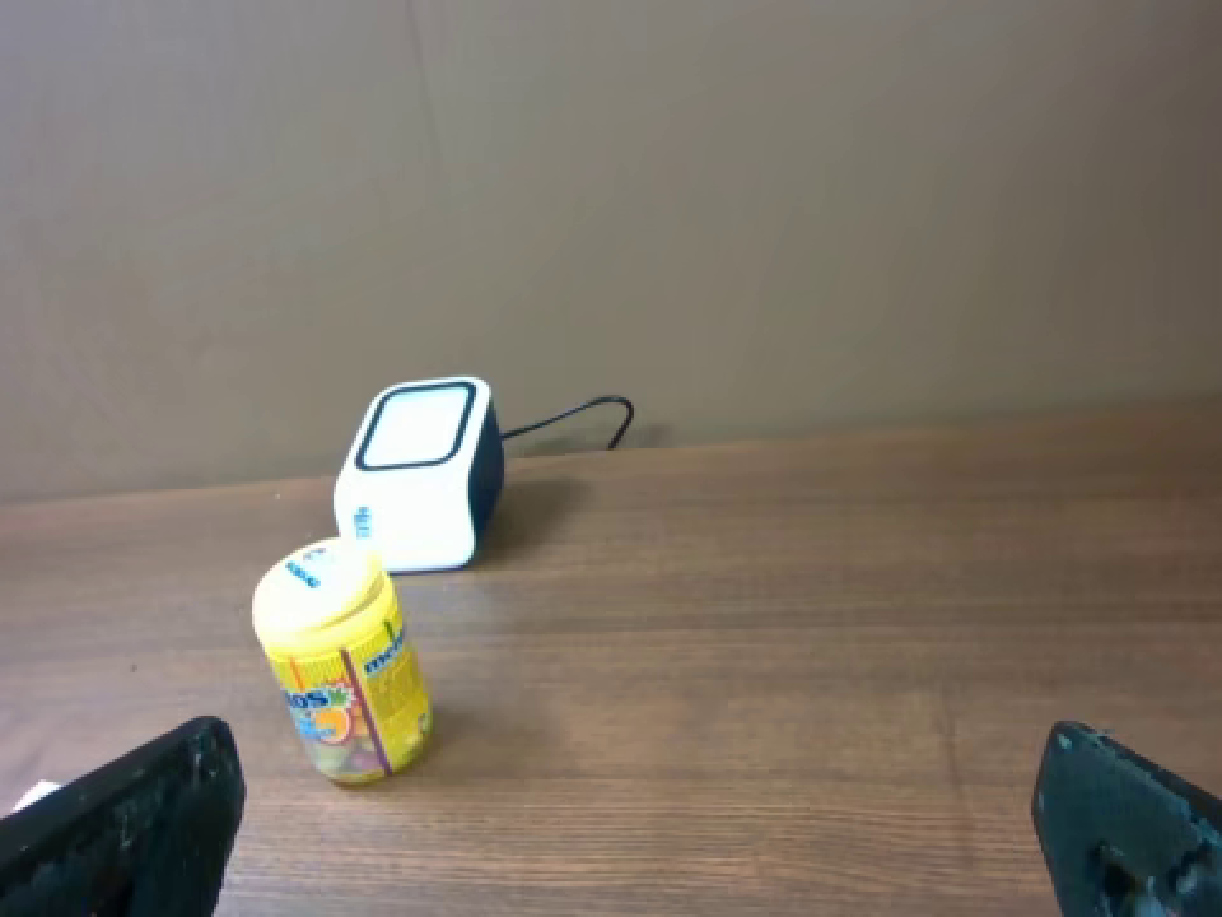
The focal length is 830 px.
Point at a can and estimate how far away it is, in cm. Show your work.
Position in the image: (327, 615)
Opposite edges: (301, 552), (393, 773)
Apparent size = sqrt((393 - 301)**2 + (773 - 552)**2) = 239 px
Real size ~ 10.3 cm
Distance = focal length * real size / apparent size = 830 * 10.3 / 239 = 35.8 cm
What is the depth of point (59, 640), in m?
0.513
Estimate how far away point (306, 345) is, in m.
0.661
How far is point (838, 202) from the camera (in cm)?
56.1
